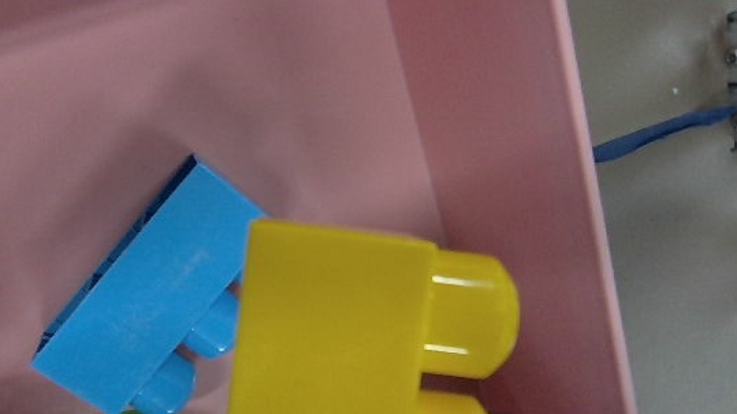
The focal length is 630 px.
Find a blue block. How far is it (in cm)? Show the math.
Pixel: (157, 298)
Edge pixels: (87, 401), (250, 201)
Size in the image = sqrt((250 - 87)^2 + (401 - 201)^2) = 258 px
True size: about 9.5 cm
Distance from the camera = focal length * true size / size in the image = 630 * 9.5 / 258 = 23.2 cm
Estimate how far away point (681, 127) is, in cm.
31.5
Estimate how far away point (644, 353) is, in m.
0.340
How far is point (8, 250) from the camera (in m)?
0.248
